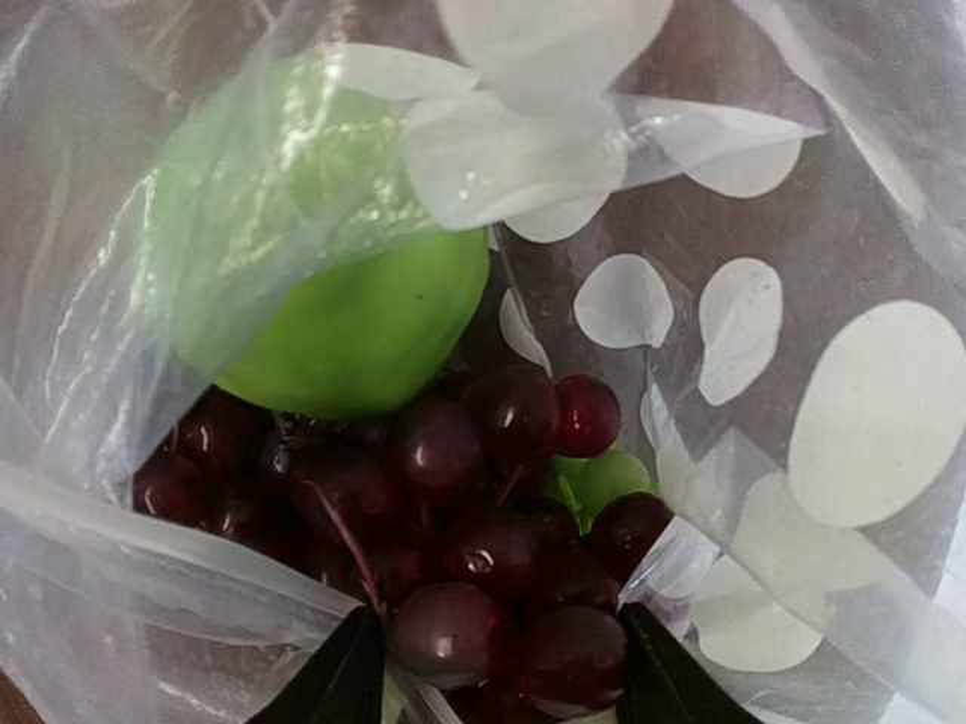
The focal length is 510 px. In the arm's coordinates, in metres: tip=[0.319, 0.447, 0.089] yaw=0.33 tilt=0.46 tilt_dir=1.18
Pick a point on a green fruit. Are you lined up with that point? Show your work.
Green fruit: pixel (296, 272)
Going straight down, the gripper lands at: (498, 632)
Offset right in the picture: about -0.032 m
Offset up in the picture: about 0.070 m
Picture right, in the arm's axes = (cos(yaw), sin(yaw)) = (cos(0.33), sin(0.33)) = (0.946, 0.324)
Picture up, in the arm's axes = (-sin(yaw), cos(yaw)) = (-0.324, 0.946)
Move = offset right * picture right + offset up * picture up = -0.032 * (0.946, 0.324) + 0.070 * (-0.324, 0.946) = (-0.053, 0.056) m
Target = tip + move = (0.319, 0.447) + (-0.053, 0.056) = (0.266, 0.503) m
Length of the move = sqrt((-0.053)^2 + 0.056^2) = 0.077 m
Lined up (within 0.02 m)? 0.077 >= 0.02, so no
